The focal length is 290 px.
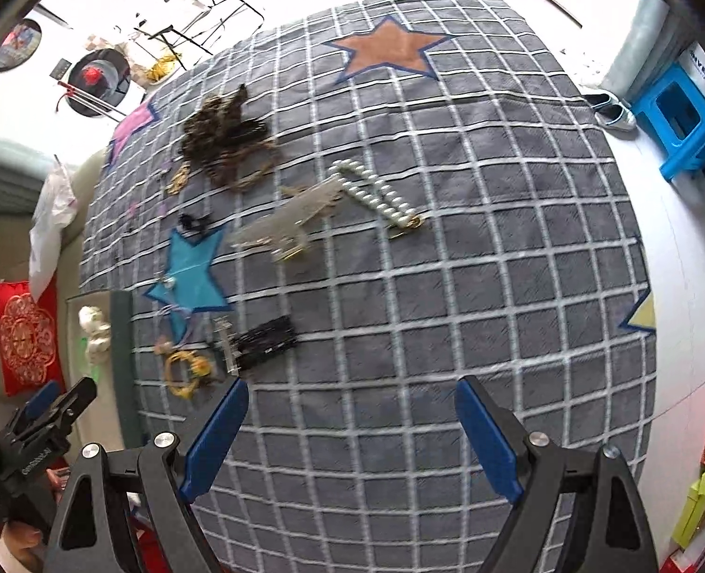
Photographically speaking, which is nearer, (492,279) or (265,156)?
(492,279)

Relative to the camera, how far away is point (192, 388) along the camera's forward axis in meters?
0.237

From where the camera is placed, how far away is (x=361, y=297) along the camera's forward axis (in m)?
0.217

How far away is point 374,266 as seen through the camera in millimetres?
217

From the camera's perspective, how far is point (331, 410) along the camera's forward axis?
8.33 inches

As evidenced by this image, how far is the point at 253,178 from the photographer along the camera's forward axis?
0.835 feet

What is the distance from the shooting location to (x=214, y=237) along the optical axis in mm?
262

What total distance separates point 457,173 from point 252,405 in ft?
0.855

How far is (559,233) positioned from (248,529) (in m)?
0.411

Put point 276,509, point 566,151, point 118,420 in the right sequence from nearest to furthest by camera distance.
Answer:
point 566,151
point 276,509
point 118,420

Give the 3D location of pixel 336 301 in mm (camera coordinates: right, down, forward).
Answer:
(-12, 12, 221)

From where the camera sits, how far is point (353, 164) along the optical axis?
0.230 m

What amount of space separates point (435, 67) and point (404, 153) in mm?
124

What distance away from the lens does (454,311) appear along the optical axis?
199mm

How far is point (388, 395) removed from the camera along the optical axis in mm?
202

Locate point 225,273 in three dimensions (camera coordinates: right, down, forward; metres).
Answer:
(-0.118, -0.013, 0.253)

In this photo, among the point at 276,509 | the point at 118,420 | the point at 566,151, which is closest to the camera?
the point at 566,151

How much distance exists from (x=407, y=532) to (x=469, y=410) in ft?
0.614

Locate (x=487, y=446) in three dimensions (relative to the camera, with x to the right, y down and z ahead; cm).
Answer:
(4.3, 5.0, 7.5)

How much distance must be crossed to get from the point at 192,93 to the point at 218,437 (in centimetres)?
47.3

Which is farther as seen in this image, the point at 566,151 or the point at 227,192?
the point at 227,192

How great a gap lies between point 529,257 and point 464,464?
0.165 metres

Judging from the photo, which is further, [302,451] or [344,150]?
[344,150]
